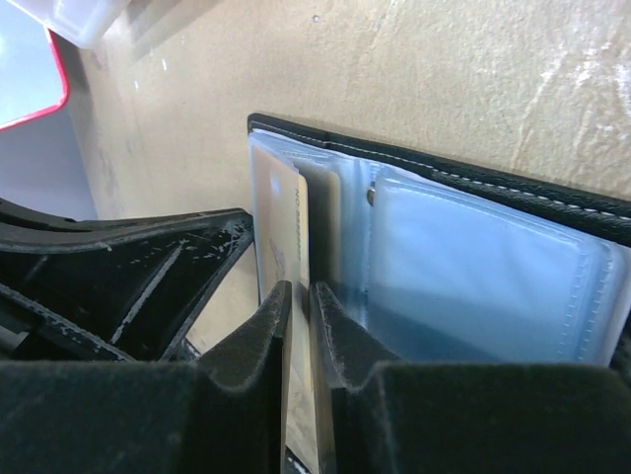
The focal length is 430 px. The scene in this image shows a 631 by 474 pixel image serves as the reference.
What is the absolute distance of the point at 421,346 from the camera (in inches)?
4.77

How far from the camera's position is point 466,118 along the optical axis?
102 millimetres

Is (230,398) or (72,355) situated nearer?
(230,398)

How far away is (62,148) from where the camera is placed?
2.188 ft

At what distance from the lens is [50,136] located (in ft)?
2.15

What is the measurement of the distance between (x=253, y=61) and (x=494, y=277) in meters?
0.13

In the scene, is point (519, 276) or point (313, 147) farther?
point (313, 147)

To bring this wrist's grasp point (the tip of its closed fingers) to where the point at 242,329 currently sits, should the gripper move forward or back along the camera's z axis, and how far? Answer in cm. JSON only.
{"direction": "back", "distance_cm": 5.3}

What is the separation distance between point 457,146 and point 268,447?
80 mm

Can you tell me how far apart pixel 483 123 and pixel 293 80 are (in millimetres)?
78

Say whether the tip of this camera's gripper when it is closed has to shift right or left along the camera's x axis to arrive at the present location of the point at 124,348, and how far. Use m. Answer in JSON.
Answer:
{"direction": "left", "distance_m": 0.074}

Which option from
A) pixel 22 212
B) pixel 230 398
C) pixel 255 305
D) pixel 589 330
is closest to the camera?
pixel 230 398

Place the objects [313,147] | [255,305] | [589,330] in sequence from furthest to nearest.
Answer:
[255,305] > [313,147] > [589,330]

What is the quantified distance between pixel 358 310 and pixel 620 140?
8.6 centimetres

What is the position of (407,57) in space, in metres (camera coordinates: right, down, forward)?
(0.024, -0.046, 0.111)

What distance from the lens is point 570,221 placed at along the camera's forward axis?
8.5 centimetres

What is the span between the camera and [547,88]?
86mm

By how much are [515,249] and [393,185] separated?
0.119 feet

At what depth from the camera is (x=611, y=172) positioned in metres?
0.08

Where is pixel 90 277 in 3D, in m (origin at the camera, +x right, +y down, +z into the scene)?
(-0.091, 0.017, 0.170)

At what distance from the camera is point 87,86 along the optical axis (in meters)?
0.46

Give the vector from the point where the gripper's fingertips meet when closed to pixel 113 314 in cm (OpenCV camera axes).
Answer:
(-8.0, 1.5, 2.8)

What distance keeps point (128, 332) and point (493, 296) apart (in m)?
0.15

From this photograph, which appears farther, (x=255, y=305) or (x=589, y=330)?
(x=255, y=305)

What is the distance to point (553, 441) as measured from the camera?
0.099 feet

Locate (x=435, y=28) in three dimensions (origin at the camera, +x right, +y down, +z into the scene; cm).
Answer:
(2.8, -4.9, 10.2)

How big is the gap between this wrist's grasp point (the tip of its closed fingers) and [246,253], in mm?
87
